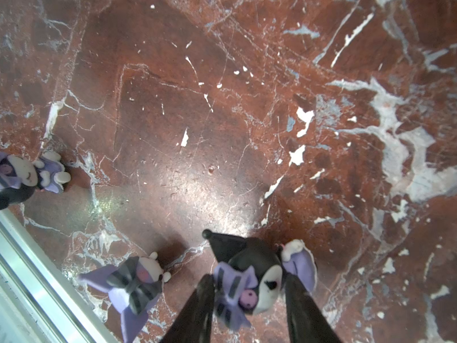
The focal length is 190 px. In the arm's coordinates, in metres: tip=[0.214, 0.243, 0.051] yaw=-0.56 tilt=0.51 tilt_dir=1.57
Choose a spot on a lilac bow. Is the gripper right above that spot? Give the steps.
Lilac bow: pixel (232, 281)
Spot straight below the gripper: (245, 283)
Gap right in the picture: about -0.004 m
Gap up in the picture: about 0.004 m
Picture right, in the arm's axes = (cos(yaw), sin(yaw)) = (cos(-0.56), sin(-0.56)) = (0.847, -0.531)
Picture up, in the arm's axes = (-sin(yaw), cos(yaw)) = (0.531, 0.847)
Move = gap right * picture right + gap up * picture up = -0.004 * (0.847, -0.531) + 0.004 * (0.531, 0.847) = (-0.001, 0.006) m
Target = tip + move = (0.214, 0.243) + (-0.001, 0.006) = (0.213, 0.249) m
Distance to move = sqrt((-0.001)^2 + 0.006^2) = 0.006 m
Lined up (within 0.02 m)? 0.006 < 0.02, so yes
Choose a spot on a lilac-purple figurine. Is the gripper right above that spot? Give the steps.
Lilac-purple figurine: pixel (131, 283)
Spot straight below the gripper: (245, 283)
Gap right in the picture: about -0.076 m
Gap up in the picture: about -0.017 m
Picture right, in the arm's axes = (cos(yaw), sin(yaw)) = (cos(-0.56), sin(-0.56)) = (0.847, -0.531)
Picture up, in the arm's axes = (-sin(yaw), cos(yaw)) = (0.531, 0.847)
Move = gap right * picture right + gap up * picture up = -0.076 * (0.847, -0.531) + (-0.017) * (0.531, 0.847) = (-0.073, 0.026) m
Target = tip + move = (0.214, 0.243) + (-0.073, 0.026) = (0.141, 0.269) m
Distance to move = sqrt((-0.073)^2 + 0.026^2) = 0.077 m
Lined up (within 0.02 m)? 0.077 >= 0.02, so no
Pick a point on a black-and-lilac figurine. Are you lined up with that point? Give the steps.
Black-and-lilac figurine: pixel (40, 175)
Spot straight below the gripper: (245, 283)
Gap right in the picture: about -0.184 m
Gap up in the picture: about 0.045 m
Picture right, in the arm's axes = (cos(yaw), sin(yaw)) = (cos(-0.56), sin(-0.56)) = (0.847, -0.531)
Picture up, in the arm's axes = (-sin(yaw), cos(yaw)) = (0.531, 0.847)
Move = gap right * picture right + gap up * picture up = -0.184 * (0.847, -0.531) + 0.045 * (0.531, 0.847) = (-0.132, 0.136) m
Target = tip + move = (0.214, 0.243) + (-0.132, 0.136) = (0.082, 0.379) m
Distance to move = sqrt((-0.132)^2 + 0.136^2) = 0.190 m
Lined up (within 0.02 m)? 0.190 >= 0.02, so no
